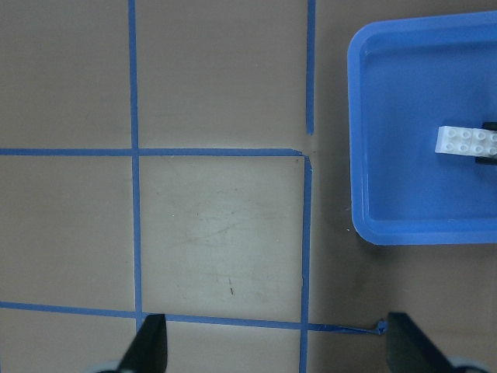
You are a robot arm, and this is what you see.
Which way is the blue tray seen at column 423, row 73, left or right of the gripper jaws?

right

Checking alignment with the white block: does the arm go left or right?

Right, that's it.

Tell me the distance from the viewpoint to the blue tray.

Approximately 44cm.

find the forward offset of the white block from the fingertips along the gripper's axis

28cm from the fingertips.

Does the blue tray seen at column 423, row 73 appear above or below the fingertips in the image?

In the image, the blue tray seen at column 423, row 73 is above the fingertips.

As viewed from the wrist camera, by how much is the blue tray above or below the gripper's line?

Around 17cm up, I think.

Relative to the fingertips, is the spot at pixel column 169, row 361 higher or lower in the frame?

In the frame, the spot at pixel column 169, row 361 appears lower than the fingertips.

